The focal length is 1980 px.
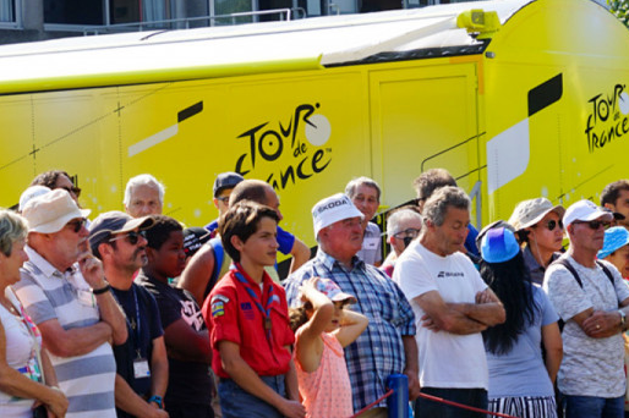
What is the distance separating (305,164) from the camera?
50.7 ft

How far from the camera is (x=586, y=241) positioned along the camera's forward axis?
11.2 meters

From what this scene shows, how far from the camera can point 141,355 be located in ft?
30.3

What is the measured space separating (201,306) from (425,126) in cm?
500

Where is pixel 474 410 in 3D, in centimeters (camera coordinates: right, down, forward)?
(83, 105, 1046)

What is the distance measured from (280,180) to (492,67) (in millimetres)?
1950

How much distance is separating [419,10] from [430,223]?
22.0 feet

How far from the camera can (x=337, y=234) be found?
995 centimetres

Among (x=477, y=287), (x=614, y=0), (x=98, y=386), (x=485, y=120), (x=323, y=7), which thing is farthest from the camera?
(x=323, y=7)

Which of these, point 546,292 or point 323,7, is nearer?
point 546,292

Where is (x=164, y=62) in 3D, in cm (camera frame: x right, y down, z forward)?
(-127, -124, 1678)

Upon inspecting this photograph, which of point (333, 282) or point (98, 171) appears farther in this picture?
point (98, 171)

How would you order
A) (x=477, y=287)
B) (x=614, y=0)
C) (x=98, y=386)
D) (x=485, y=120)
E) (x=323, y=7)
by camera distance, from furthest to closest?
(x=323, y=7) > (x=614, y=0) > (x=485, y=120) > (x=477, y=287) > (x=98, y=386)

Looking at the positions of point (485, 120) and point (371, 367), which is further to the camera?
point (485, 120)

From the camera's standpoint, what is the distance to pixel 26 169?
17.2 metres

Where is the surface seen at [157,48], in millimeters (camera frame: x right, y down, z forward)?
(-1391, -1427, 17537)

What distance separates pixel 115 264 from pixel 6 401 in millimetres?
1063

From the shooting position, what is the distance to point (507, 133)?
14787mm

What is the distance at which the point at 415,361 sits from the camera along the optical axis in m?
10.4

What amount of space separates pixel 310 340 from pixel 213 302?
662mm

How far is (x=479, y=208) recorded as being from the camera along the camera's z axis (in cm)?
1470

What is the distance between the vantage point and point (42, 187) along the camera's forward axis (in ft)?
31.6

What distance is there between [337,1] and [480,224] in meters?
25.2
